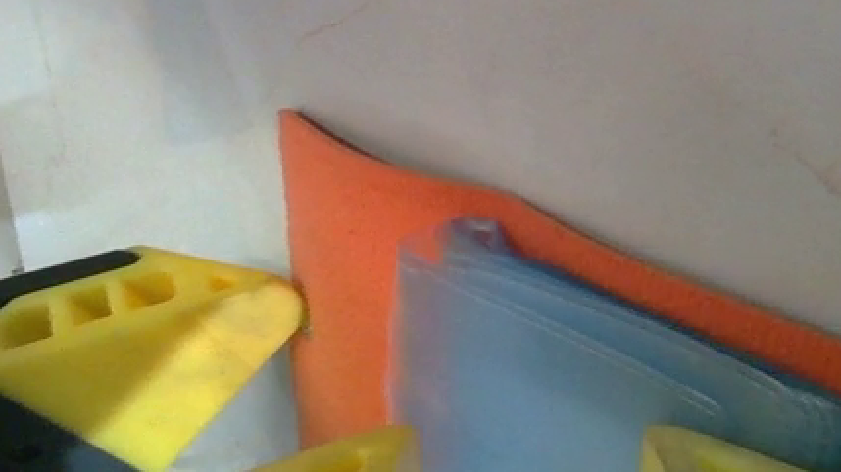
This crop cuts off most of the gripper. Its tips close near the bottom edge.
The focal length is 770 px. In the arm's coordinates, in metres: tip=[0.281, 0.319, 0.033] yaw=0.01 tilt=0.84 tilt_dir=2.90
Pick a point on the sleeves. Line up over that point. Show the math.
Sleeves: at (561, 402)
Going straight down, the gripper lands at: (605, 418)
Gap right in the picture: about -0.007 m
Gap up in the picture: about -0.001 m
Picture right, in the arm's axes = (cos(yaw), sin(yaw)) = (cos(0.01), sin(0.01)) = (1.000, 0.010)
Picture up, in the arm's axes = (-sin(yaw), cos(yaw)) = (-0.010, 1.000)
Move = gap right * picture right + gap up * picture up = -0.007 * (1.000, 0.010) + (-0.001) * (-0.010, 1.000) = (-0.007, -0.001) m
Target = tip + move = (0.281, 0.319) + (-0.007, -0.001) = (0.274, 0.318) m
Distance to move = sqrt((-0.007)^2 + (-0.001)^2) = 0.007 m
Lined up before the move (within 0.02 m)? 0.007 < 0.02, so yes
